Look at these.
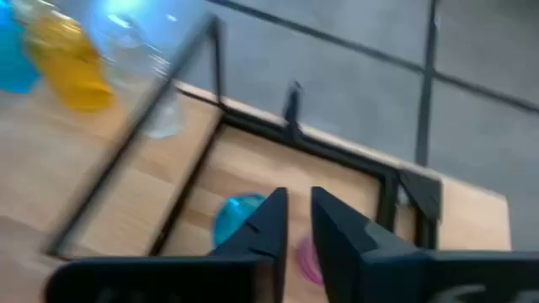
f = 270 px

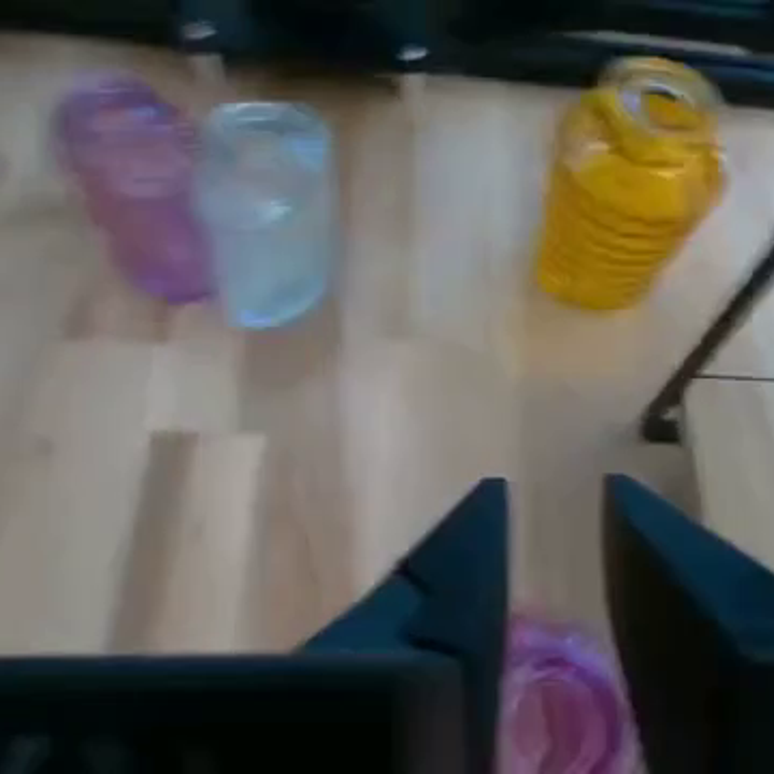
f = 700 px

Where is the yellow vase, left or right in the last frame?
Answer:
right
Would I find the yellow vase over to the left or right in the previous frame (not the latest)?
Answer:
left
